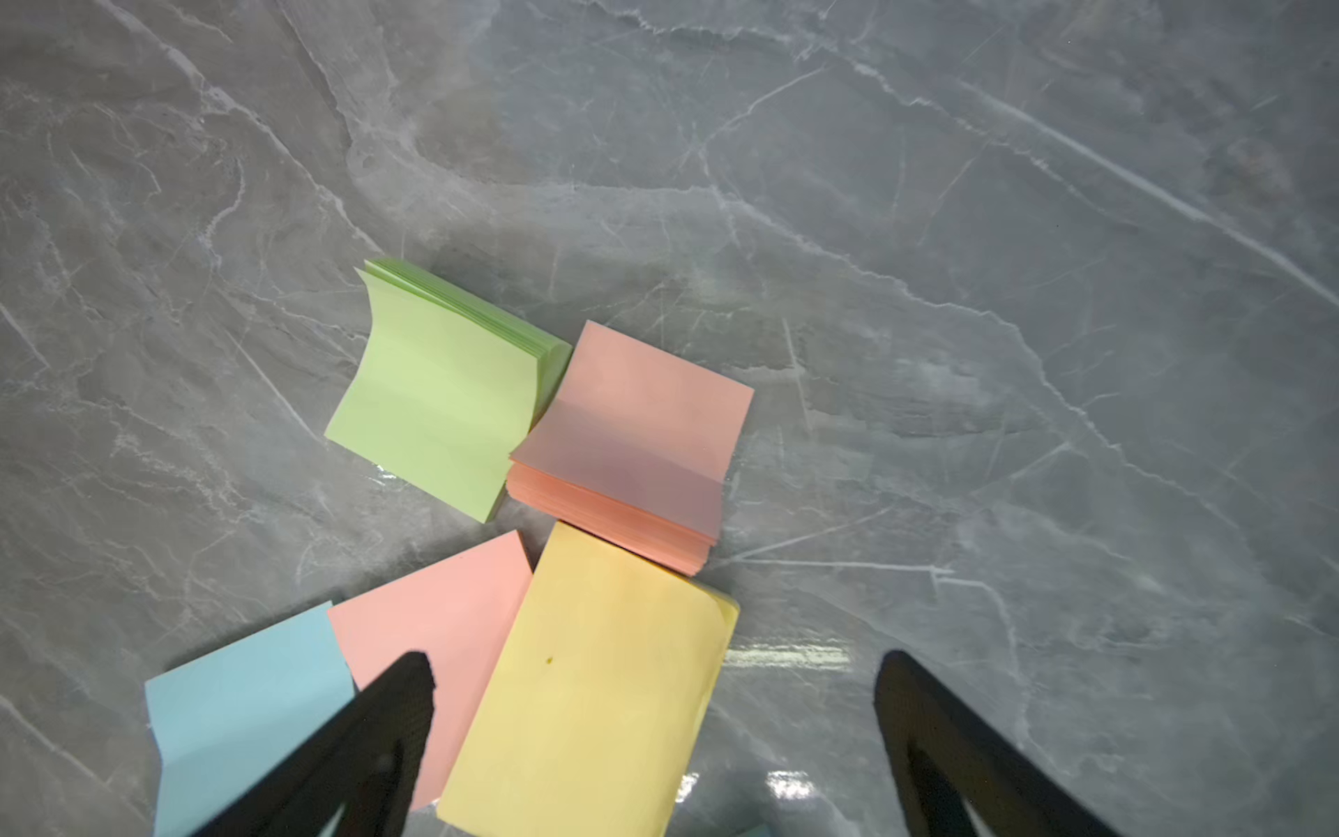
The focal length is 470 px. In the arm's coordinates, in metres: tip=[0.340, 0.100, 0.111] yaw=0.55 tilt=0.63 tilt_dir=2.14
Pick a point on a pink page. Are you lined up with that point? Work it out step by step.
Pink page: at (443, 612)
Where the gripper would land, going straight down: (660, 598)
Gap right in the image: about -0.084 m
Gap up in the image: about -0.009 m
Image right, in the arm's axes = (cos(yaw), sin(yaw)) = (cos(0.55), sin(0.55)) = (0.853, 0.523)
Image up, in the arm's axes = (-sin(yaw), cos(yaw)) = (-0.523, 0.853)
Move = gap right * image right + gap up * image up = -0.084 * (0.853, 0.523) + (-0.009) * (-0.523, 0.853) = (-0.067, -0.052) m
New position = tip + move = (0.340, 0.100) + (-0.067, -0.052) = (0.273, 0.048) m
Distance to move = sqrt((-0.067)^2 + (-0.052)^2) = 0.085 m
Lined up (within 0.02 m)? 0.085 >= 0.02, so no
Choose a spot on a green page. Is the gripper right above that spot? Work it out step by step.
Green page: at (443, 402)
Where the gripper would land, going straight down: (660, 598)
Gap right in the image: about -0.090 m
Gap up in the image: about 0.068 m
Image right, in the arm's axes = (cos(yaw), sin(yaw)) = (cos(0.55), sin(0.55)) = (0.853, 0.523)
Image up, in the arm's axes = (-sin(yaw), cos(yaw)) = (-0.523, 0.853)
Move = gap right * image right + gap up * image up = -0.090 * (0.853, 0.523) + 0.068 * (-0.523, 0.853) = (-0.112, 0.011) m
New position = tip + move = (0.340, 0.100) + (-0.112, 0.011) = (0.228, 0.111) m
Distance to move = sqrt((-0.112)^2 + 0.011^2) = 0.113 m
Lined up (within 0.02 m)? 0.113 >= 0.02, so no
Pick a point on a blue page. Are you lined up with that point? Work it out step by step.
Blue page: at (234, 707)
Where the gripper would land, going straight down: (660, 598)
Gap right in the image: about -0.165 m
Gap up in the image: about -0.044 m
Image right, in the arm's axes = (cos(yaw), sin(yaw)) = (cos(0.55), sin(0.55)) = (0.853, 0.523)
Image up, in the arm's axes = (-sin(yaw), cos(yaw)) = (-0.523, 0.853)
Move = gap right * image right + gap up * image up = -0.165 * (0.853, 0.523) + (-0.044) * (-0.523, 0.853) = (-0.118, -0.124) m
New position = tip + move = (0.340, 0.100) + (-0.118, -0.124) = (0.222, -0.024) m
Distance to move = sqrt((-0.118)^2 + (-0.124)^2) = 0.171 m
Lined up (within 0.02 m)? 0.171 >= 0.02, so no
